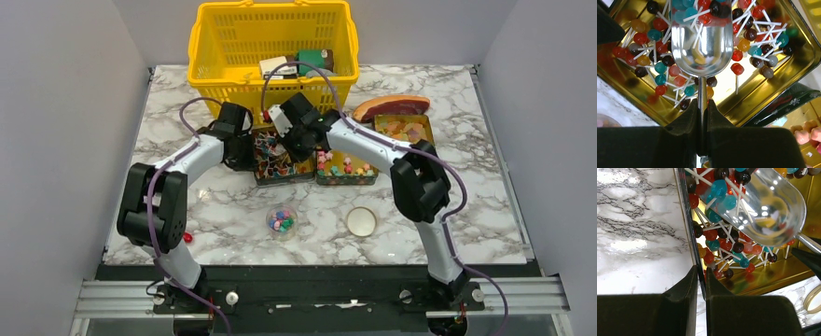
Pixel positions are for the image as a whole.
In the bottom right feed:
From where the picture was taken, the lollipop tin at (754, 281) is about 18.4 cm away.
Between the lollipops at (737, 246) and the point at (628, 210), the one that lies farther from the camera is the lollipops at (737, 246).
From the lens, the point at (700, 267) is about 13.0 cm away.
